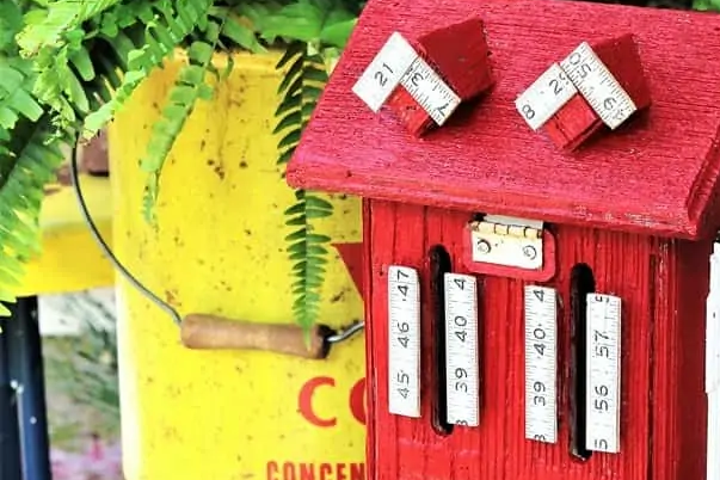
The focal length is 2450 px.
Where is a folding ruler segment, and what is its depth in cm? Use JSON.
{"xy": [603, 373], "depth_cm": 125.6}
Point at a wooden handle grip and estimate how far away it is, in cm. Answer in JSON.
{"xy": [252, 337], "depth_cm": 151.5}
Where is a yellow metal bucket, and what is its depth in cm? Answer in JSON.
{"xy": [234, 399], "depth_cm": 155.1}
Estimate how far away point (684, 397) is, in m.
1.25
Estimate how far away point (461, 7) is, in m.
1.29
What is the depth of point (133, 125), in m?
1.53
